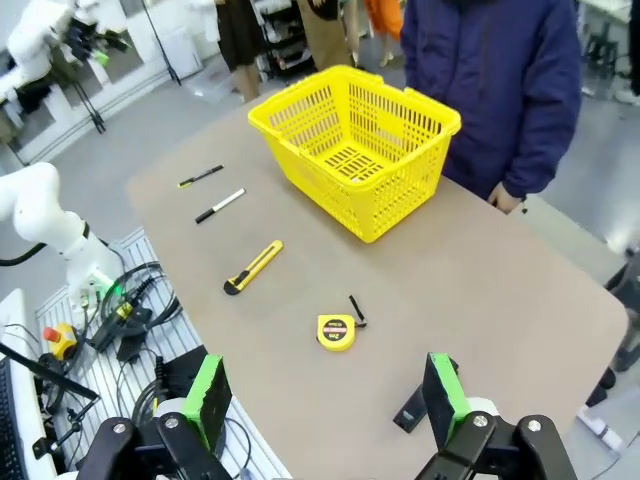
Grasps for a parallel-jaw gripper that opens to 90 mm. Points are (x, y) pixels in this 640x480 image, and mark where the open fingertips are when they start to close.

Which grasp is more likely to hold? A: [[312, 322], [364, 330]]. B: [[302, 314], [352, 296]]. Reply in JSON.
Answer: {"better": "A", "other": "misses"}

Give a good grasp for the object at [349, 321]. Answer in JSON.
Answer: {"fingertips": [[311, 343], [364, 324]]}

